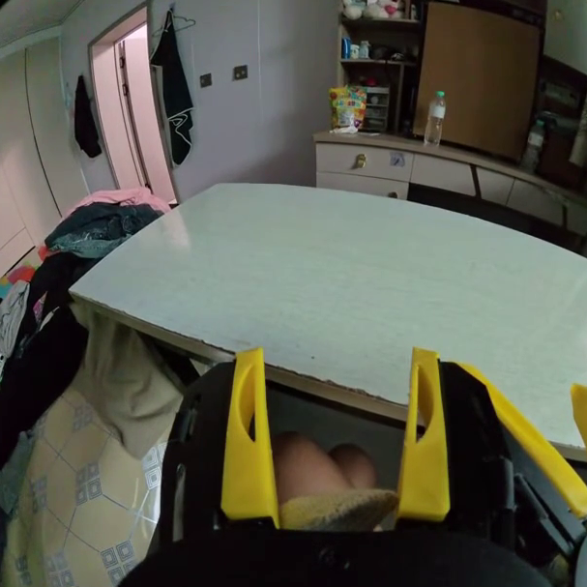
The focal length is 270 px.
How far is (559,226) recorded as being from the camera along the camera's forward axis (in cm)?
88.3

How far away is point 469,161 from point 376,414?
1.248 m

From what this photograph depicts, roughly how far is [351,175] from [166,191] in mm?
2380

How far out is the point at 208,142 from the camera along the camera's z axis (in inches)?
84.45

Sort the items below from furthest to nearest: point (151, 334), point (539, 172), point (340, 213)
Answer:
point (539, 172) → point (340, 213) → point (151, 334)

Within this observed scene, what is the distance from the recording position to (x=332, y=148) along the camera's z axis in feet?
4.046

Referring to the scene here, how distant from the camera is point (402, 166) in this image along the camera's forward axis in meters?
1.136

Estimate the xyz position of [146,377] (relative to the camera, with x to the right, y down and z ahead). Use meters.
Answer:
(-0.341, 0.172, 0.555)

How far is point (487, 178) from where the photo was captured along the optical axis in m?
0.972

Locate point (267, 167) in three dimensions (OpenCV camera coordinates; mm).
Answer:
(-234, -1002, 2090)

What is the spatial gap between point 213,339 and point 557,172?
1.652m

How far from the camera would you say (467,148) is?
1113 mm

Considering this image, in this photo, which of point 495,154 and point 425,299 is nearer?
point 425,299

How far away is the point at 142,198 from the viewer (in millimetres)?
1028

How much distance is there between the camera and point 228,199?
2.031 feet

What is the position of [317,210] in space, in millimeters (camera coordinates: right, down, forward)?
(42, -161, 514)

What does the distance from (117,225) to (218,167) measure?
1663mm

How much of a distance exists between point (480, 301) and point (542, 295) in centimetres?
12.7

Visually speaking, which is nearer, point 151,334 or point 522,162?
point 151,334

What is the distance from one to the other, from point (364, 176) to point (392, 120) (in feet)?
1.666

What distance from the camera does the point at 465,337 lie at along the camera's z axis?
0.242m

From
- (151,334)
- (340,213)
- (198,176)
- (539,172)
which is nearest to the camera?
(151,334)
